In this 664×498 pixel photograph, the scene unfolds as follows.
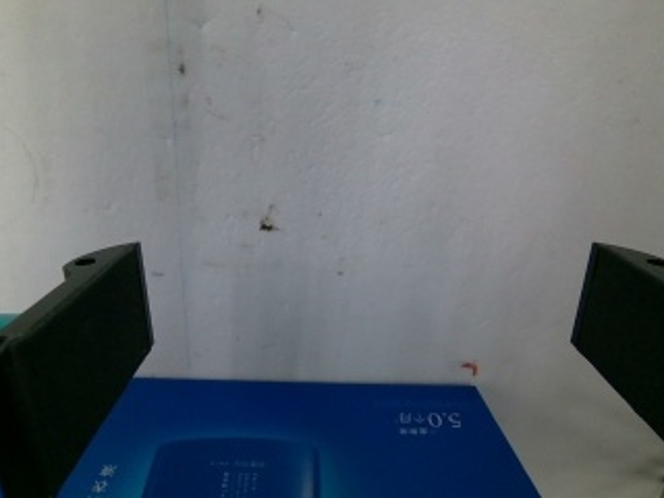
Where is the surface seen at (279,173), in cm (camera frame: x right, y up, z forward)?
(-2.4, 3.4, 20.1)

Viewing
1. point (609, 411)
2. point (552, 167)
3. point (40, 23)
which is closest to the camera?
point (40, 23)

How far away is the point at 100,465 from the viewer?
0.567 feet

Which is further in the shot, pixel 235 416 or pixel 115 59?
pixel 235 416

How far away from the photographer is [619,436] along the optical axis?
0.267 meters

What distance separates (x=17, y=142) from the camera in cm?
18.6

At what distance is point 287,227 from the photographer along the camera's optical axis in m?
0.208

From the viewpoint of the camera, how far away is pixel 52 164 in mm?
190

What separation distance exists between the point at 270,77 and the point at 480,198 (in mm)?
110

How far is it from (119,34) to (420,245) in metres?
0.159

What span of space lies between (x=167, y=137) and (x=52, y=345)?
0.475ft

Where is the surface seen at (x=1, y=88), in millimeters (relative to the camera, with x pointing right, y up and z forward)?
(-136, 66, 179)

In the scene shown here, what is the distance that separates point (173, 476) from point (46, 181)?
13.5 cm

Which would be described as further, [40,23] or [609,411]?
[609,411]

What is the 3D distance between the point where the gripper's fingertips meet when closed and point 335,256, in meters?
0.103

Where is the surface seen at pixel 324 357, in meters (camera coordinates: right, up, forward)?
(-0.004, -0.056, 0.231)

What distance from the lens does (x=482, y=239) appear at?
220mm

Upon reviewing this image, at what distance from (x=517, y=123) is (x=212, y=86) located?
0.136m

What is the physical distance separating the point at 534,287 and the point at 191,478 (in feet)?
0.596

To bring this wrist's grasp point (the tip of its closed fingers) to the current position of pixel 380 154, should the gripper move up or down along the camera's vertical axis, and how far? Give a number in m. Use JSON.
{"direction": "up", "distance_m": 0.049}

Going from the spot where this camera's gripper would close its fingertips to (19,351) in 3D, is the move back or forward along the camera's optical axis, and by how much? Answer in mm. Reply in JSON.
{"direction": "back", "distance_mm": 55}

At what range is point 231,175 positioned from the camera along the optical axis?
0.199 m

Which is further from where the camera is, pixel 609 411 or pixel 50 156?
pixel 609 411

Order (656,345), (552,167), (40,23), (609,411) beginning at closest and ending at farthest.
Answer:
1. (656,345)
2. (40,23)
3. (552,167)
4. (609,411)

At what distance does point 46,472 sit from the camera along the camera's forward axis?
0.062 meters

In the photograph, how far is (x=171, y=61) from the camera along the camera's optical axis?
18.2cm

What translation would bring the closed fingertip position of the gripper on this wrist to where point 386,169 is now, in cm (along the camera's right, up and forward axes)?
(1.7, 4.3, 9.2)
